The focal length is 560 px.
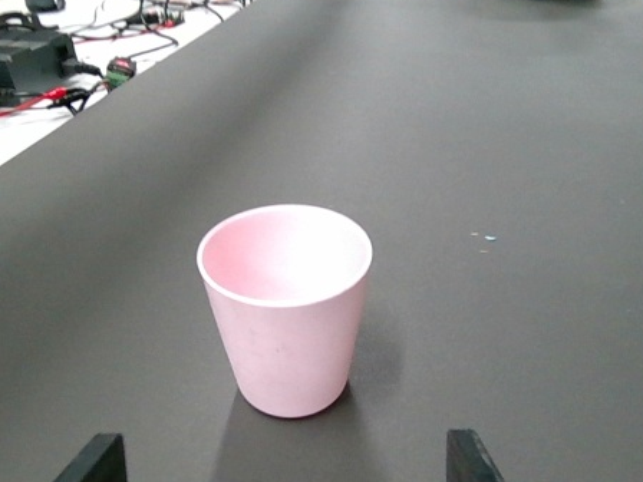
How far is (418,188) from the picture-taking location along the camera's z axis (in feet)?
1.507

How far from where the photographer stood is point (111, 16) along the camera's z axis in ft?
3.505

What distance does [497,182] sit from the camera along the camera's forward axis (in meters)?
0.467

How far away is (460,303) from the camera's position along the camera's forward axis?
337mm

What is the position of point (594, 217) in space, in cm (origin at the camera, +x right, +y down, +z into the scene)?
(20.6, -1.8, 41.7)

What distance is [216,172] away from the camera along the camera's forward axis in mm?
491

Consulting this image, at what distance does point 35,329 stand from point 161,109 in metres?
0.361

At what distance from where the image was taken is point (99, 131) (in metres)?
0.576

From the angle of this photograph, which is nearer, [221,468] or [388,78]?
[221,468]

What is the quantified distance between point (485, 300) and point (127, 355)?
8.33 inches

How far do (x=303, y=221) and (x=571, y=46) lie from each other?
2.360ft

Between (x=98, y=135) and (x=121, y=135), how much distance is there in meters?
0.024

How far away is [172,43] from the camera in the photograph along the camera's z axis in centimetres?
88.3

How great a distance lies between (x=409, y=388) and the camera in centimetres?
28.1

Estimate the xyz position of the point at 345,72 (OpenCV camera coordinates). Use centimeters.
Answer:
(3.1, -21.8, 72.7)

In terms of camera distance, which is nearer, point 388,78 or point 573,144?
point 573,144

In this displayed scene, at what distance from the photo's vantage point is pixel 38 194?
46.3 centimetres

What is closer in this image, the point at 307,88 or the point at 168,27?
the point at 307,88

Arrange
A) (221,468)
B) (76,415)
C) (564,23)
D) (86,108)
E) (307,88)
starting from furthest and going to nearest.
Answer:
(564,23)
(307,88)
(86,108)
(76,415)
(221,468)

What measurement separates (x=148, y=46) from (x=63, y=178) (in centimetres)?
46.0

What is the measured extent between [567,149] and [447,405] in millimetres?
343

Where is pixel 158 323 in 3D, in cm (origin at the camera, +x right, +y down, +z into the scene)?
(-9.6, 4.9, 32.5)

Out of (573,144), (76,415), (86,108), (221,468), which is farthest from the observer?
(86,108)
